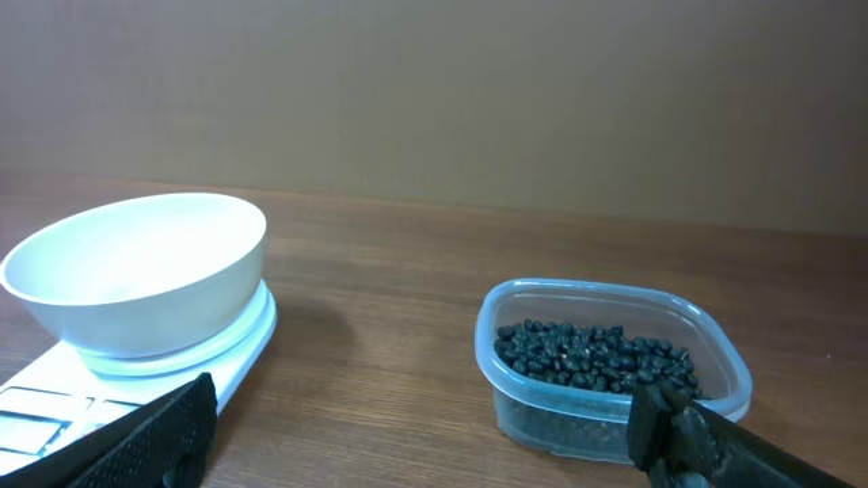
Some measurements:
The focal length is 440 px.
[request] what sideways move puts the gripper in line with the bowl at <133, 277>?
[reply] left: 256 millimetres
[request] Check whether the scale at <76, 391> lies right of the TCP. Reply YES or NO.
[reply] NO
[request] How far forward of the tool tip is the bowl at <133, 277>, along the tool axis?
[reply] about 256 millimetres
[request] tcp to the scale along the approach axis, how far
[reply] about 152 millimetres
